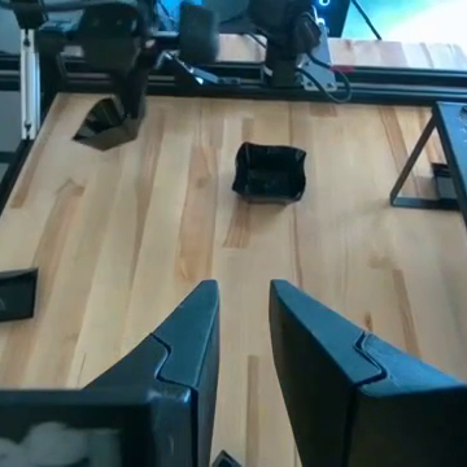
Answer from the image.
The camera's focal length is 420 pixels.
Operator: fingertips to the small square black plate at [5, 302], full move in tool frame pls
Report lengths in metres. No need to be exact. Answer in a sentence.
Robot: Getting the fingertips onto the small square black plate at [5, 302] requires moving 0.24 m to the left, 0.18 m down and 0.31 m forward.
